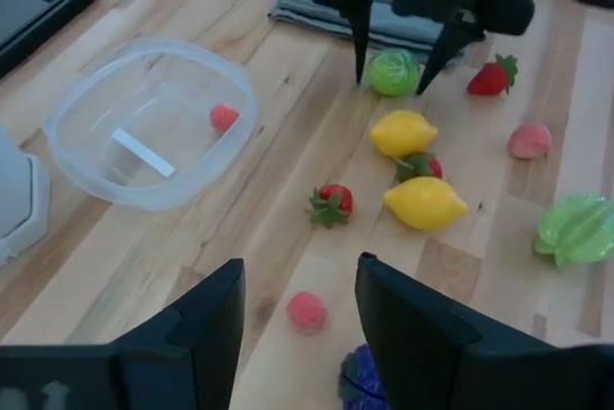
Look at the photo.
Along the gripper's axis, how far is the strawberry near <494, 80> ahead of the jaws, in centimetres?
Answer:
29.6 cm
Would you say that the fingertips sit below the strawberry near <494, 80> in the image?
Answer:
yes
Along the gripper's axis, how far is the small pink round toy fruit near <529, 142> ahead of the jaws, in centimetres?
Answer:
23.8 cm
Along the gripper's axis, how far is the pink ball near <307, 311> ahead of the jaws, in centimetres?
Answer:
12.8 cm
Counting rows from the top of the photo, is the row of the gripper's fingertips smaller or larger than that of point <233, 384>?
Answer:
smaller
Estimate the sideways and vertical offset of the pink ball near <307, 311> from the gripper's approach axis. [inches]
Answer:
0.8 in to the right; 4.1 in down
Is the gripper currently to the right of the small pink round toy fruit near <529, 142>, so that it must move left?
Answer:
no
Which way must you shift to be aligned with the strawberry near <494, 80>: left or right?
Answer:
right
